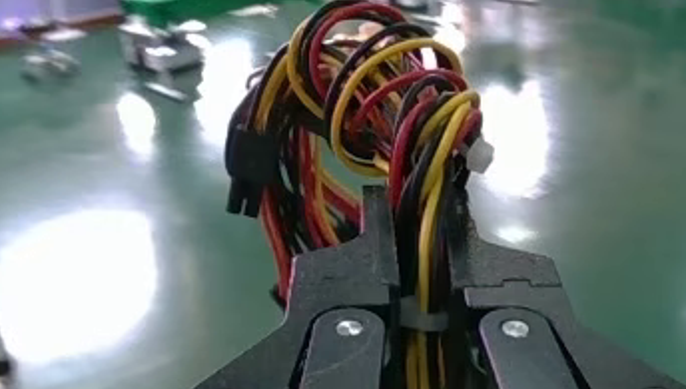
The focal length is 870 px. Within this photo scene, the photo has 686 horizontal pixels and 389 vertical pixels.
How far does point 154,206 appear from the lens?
374.0cm

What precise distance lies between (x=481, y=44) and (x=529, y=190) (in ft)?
7.44

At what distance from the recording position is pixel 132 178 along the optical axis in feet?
13.22

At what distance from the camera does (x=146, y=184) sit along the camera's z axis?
3956 millimetres

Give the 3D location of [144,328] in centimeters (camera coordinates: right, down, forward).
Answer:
(-65.2, 44.1, 286.9)

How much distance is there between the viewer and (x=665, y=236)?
324.6cm

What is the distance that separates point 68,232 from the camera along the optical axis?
354.1cm

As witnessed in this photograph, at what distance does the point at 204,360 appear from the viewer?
8.783ft

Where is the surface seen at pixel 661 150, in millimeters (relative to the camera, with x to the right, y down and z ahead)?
(1469, -201, 3992)

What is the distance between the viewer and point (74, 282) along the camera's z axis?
3172mm

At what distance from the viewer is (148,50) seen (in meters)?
5.47

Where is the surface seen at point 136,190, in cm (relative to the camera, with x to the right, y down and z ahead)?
(-91.8, -1.6, 389.8)

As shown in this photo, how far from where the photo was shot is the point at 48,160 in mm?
4294

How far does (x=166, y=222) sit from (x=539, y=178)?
1602mm
